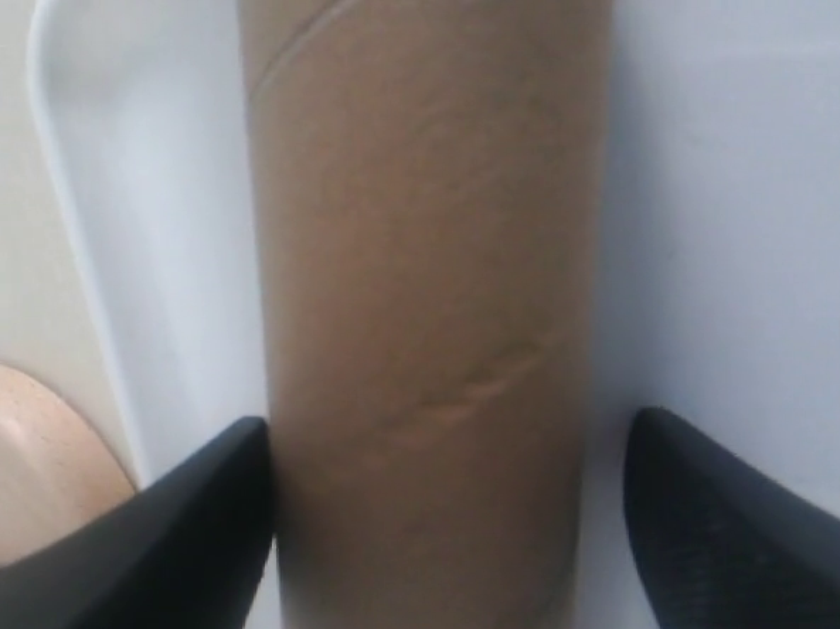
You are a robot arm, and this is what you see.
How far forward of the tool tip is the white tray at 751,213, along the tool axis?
1.2 cm along the approach axis.
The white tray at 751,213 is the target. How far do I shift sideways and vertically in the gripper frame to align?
The gripper should go 4.7 cm to the right and 4.6 cm up.
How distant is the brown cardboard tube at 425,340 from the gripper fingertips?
About 4.1 cm.
